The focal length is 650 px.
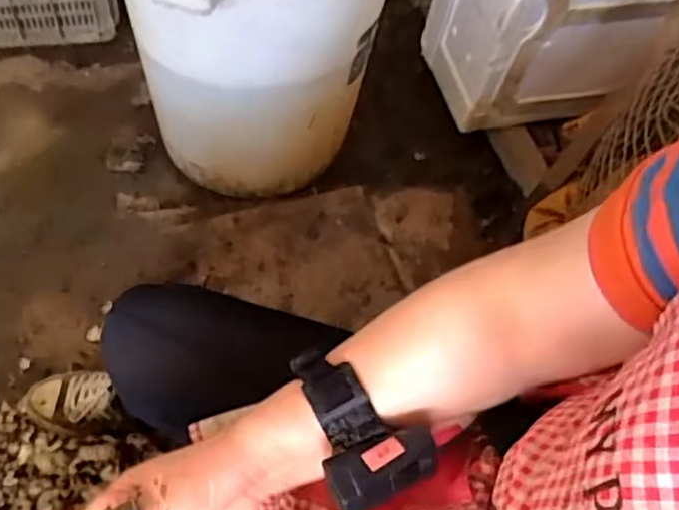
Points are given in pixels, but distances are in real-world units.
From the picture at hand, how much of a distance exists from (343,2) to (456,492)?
65.8cm

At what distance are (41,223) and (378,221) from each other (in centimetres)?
60.8

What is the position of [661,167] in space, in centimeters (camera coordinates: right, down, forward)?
(14.5, -4.0, 33.2)

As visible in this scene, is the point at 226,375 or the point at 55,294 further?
the point at 55,294

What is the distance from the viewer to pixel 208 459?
40.2 centimetres

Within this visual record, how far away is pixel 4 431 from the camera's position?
0.901 m

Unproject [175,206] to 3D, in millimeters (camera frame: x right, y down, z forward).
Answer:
(-313, -91, 1190)

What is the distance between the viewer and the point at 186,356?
0.529 m

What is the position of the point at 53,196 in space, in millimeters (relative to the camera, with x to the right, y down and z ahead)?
(-524, -107, 1123)

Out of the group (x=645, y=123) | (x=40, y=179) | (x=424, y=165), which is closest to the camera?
(x=645, y=123)

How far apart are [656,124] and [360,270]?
0.521 metres

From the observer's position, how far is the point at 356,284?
3.745ft

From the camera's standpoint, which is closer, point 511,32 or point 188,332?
point 188,332

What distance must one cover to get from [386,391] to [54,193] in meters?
0.920

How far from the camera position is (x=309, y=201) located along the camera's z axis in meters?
1.199

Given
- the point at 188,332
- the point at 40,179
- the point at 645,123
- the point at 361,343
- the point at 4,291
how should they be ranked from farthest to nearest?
the point at 40,179 → the point at 4,291 → the point at 645,123 → the point at 188,332 → the point at 361,343

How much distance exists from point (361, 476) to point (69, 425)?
656mm

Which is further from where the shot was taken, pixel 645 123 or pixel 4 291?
pixel 4 291

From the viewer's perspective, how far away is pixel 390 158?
1.306 metres

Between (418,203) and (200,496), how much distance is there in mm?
903

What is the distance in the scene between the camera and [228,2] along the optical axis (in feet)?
2.637

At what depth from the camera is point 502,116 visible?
4.078 feet

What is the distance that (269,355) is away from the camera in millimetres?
550
